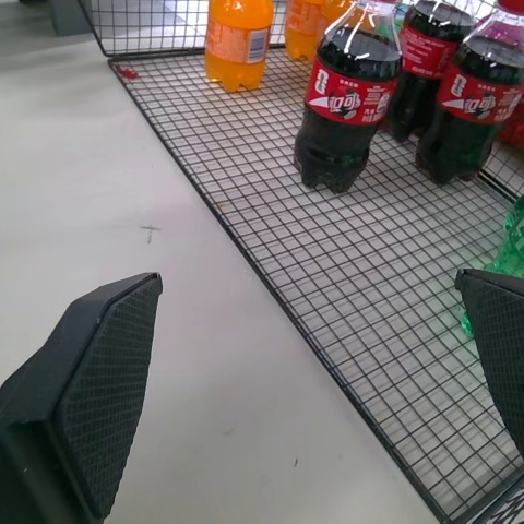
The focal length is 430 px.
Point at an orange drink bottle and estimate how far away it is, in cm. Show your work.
Pixel: (238, 22)
Edges: (205, 45), (268, 45)
Size in the image = 268 - 205 = 63 px
Actual size ~ 6.1 cm
Depth = focal length * actual size / size in the image = 430 * 6.1 / 63 = 41.6 cm
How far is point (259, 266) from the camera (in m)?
0.287
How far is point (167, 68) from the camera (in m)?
0.457
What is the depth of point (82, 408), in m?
0.062
